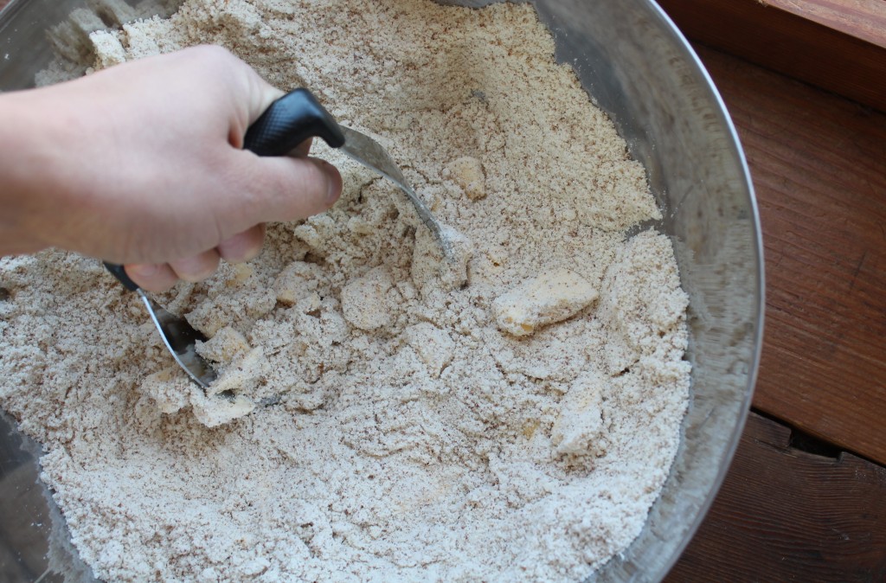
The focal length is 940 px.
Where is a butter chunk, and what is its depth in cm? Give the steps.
Pixel: (542, 301)
Opposite edges: (495, 319), (591, 285)
Apparent size = sqrt((591 - 495)^2 + (319 - 285)^2) = 102 px
Real size: about 4.2 cm
Depth = focal length * real size / apparent size = 940 * 4.2 / 102 = 38.7 cm
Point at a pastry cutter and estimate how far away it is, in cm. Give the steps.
Pixel: (283, 142)
Opposite edges: (160, 336), (349, 129)
Apparent size = sqrt((349 - 160)^2 + (336 - 129)^2) = 280 px
Real size: about 9.8 cm
Depth = focal length * real size / apparent size = 940 * 9.8 / 280 = 32.9 cm
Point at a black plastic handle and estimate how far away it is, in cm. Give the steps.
Pixel: (277, 139)
Opposite edges: (112, 274), (319, 104)
Apparent size = sqrt((319 - 112)^2 + (274 - 104)^2) = 268 px
Real size: about 9.1 cm
Depth = focal length * real size / apparent size = 940 * 9.1 / 268 = 31.9 cm
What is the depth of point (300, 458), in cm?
39.4
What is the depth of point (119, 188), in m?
0.29
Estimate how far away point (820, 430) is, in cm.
39.9
